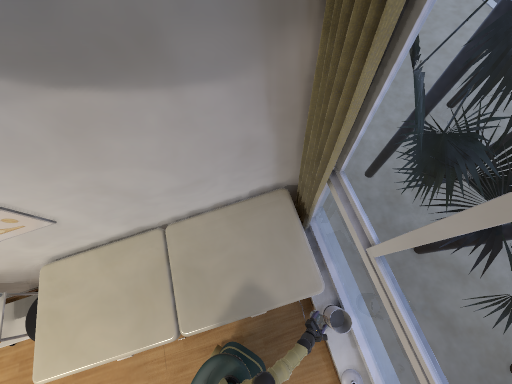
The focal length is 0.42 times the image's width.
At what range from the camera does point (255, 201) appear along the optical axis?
1557 mm

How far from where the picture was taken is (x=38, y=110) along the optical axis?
0.621 metres

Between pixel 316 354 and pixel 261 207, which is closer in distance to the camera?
pixel 261 207

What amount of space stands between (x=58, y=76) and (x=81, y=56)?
8.6 centimetres

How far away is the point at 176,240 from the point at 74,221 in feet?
1.831

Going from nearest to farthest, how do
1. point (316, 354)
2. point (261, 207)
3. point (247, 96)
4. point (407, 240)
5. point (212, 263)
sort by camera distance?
point (407, 240), point (247, 96), point (212, 263), point (261, 207), point (316, 354)

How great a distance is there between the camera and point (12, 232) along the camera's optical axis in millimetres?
1112

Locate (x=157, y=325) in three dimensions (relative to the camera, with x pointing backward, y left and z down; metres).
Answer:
(-1.345, 0.580, 0.787)

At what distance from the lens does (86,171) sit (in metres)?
0.895

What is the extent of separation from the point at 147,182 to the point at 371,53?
1.008 m

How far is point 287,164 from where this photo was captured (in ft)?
4.422

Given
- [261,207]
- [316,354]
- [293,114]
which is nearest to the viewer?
[293,114]

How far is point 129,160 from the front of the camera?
0.910m

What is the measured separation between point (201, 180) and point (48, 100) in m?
0.692

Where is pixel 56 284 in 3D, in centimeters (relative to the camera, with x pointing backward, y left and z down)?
(-150.3, 131.4, 60.9)

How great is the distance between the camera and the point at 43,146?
0.731 m

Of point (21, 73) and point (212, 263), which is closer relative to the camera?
point (21, 73)

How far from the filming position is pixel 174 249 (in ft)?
4.918

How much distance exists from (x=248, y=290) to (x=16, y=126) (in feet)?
4.022

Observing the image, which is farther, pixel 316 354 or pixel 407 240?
pixel 316 354

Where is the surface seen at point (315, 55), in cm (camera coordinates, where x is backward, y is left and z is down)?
(-72.3, -18.8, -43.2)

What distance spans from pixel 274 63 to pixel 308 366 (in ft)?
6.598

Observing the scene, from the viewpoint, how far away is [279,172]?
1.414 m
